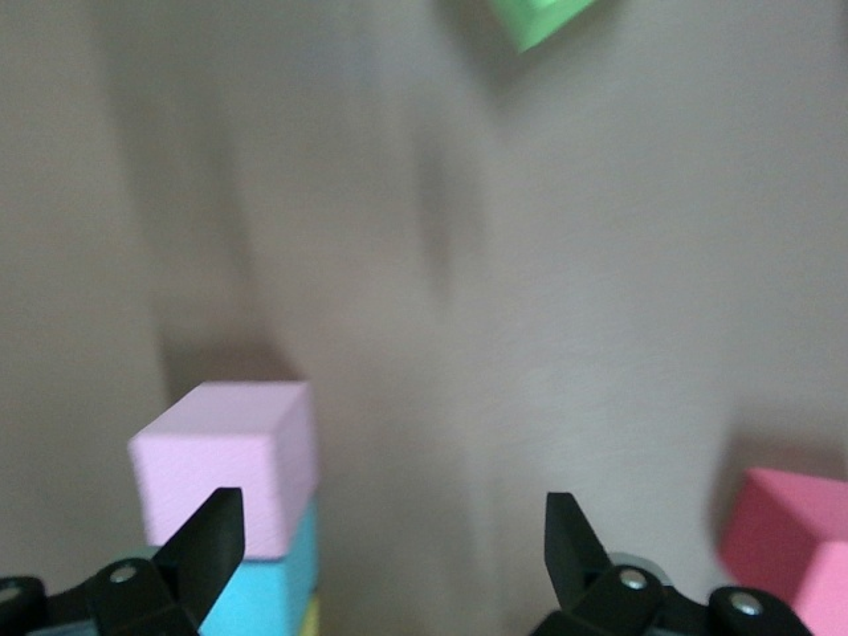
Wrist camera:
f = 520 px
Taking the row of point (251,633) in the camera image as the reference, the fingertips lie above it.
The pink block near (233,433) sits 20.6 cm from the camera.
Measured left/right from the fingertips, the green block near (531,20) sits 4.9 cm to the right.
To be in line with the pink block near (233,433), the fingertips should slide 6.8 cm to the left.
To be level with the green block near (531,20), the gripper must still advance 4.2 cm.
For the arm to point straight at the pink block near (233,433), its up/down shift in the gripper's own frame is 1.4 cm up.
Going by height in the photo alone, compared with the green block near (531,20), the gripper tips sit lower.
